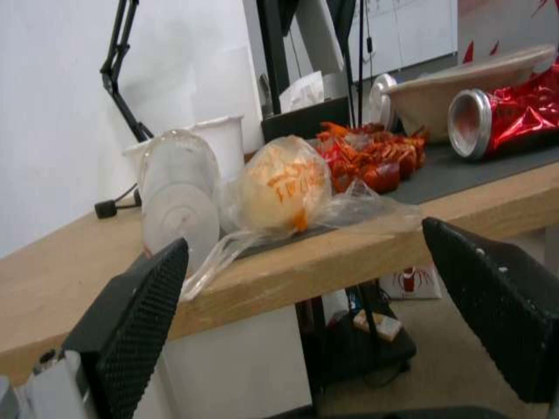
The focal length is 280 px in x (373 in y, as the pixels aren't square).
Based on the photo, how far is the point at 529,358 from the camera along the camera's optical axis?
6.9 centimetres

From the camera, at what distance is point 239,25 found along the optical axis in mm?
771

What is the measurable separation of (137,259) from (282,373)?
2.642 feet

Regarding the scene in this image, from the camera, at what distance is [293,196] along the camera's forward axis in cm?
21.1

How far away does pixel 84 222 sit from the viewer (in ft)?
2.09

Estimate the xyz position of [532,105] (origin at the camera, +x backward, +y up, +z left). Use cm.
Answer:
(-25.9, 7.6, -23.0)

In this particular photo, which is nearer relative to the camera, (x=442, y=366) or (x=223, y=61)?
(x=223, y=61)

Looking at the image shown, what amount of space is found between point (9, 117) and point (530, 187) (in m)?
1.11

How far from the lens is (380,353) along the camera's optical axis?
1096 millimetres

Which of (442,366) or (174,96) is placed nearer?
(174,96)

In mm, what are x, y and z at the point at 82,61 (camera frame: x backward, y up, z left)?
(-765, 316, 545)

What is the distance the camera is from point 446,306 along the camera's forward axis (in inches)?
53.08

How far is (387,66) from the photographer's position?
252.7cm

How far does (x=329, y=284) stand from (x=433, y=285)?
1403mm

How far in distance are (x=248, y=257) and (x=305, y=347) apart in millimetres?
1084

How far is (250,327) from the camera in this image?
945 millimetres

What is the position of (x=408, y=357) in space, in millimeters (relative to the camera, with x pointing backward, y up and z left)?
(-1070, -402, -479)

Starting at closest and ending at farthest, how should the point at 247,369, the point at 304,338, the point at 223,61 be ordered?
the point at 223,61 → the point at 247,369 → the point at 304,338

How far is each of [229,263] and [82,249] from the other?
298 mm

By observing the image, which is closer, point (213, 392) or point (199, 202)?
point (199, 202)

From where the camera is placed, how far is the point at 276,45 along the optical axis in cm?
90.5

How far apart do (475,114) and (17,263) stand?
2.042 feet

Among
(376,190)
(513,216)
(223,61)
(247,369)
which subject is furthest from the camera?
(247,369)
